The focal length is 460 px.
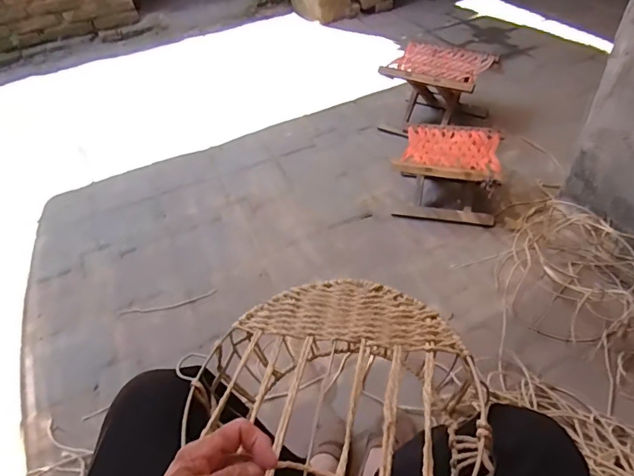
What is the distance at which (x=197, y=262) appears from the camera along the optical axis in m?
1.266

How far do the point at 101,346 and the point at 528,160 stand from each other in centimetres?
138.2

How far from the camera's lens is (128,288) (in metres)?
1.217

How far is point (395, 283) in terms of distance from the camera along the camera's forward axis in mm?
1188

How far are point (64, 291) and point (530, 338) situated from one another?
1.157 meters

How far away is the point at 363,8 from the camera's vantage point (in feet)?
8.404

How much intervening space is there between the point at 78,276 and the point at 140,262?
0.528 feet

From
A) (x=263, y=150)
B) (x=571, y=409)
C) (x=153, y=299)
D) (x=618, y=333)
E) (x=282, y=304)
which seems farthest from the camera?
(x=263, y=150)

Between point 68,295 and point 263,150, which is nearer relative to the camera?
point 68,295

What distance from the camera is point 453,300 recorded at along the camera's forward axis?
1.120 meters

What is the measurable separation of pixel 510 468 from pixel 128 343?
928mm

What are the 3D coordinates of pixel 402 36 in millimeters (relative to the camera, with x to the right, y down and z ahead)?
(450, -1056, 2425)

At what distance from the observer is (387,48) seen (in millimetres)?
2395

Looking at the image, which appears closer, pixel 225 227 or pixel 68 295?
pixel 68 295

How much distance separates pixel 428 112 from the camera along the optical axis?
1.754 metres

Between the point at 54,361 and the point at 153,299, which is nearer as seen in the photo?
the point at 54,361

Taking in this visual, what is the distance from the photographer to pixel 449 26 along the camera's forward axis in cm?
239.2

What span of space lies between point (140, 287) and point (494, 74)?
1631 mm

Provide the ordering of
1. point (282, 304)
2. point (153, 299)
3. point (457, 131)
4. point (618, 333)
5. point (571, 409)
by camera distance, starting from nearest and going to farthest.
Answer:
point (282, 304)
point (571, 409)
point (618, 333)
point (153, 299)
point (457, 131)

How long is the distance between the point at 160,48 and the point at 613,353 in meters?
2.611

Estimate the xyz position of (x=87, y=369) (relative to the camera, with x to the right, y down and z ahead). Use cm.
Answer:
(-52.8, 30.2, 106.0)

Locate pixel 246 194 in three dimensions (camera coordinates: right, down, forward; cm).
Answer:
(-23.0, -14.2, 149.6)

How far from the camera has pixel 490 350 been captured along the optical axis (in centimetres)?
104.5
